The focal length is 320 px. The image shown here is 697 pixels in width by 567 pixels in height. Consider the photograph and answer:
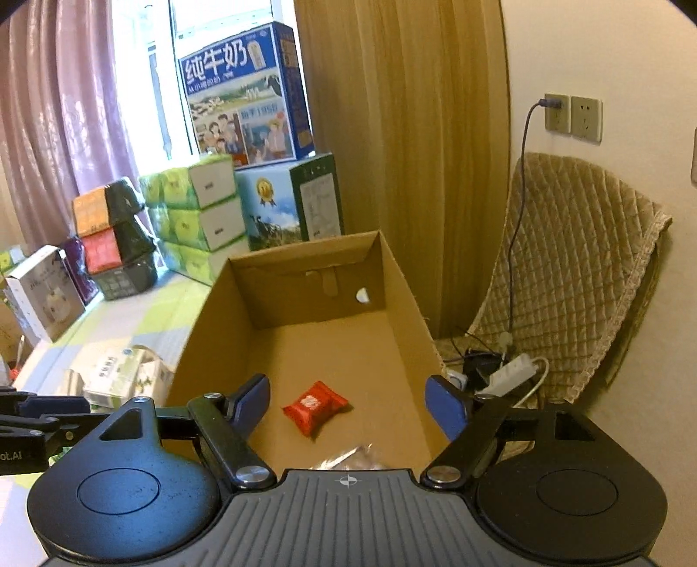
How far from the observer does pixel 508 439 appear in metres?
0.079

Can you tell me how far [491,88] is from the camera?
0.615 m

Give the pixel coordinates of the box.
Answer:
(394, 270)

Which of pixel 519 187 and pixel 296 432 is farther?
pixel 519 187

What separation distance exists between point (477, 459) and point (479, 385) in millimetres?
698

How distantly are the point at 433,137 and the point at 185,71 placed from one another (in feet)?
1.851

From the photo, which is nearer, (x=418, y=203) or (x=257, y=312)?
(x=257, y=312)

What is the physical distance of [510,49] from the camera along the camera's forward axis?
544 mm

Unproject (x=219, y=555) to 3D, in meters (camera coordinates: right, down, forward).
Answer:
(-0.019, 0.038, 0.035)

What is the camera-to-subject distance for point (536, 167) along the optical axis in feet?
1.861

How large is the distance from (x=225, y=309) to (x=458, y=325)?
80.1 cm

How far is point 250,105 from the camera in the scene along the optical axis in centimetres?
50.2

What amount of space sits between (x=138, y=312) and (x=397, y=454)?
57.9 cm

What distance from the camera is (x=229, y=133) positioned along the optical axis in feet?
1.778

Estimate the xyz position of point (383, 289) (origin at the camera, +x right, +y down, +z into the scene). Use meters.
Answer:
(0.051, -0.018, 0.469)

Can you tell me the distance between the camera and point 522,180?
1.902ft

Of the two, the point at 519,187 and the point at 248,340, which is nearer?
the point at 248,340

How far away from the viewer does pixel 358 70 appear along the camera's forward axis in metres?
0.566
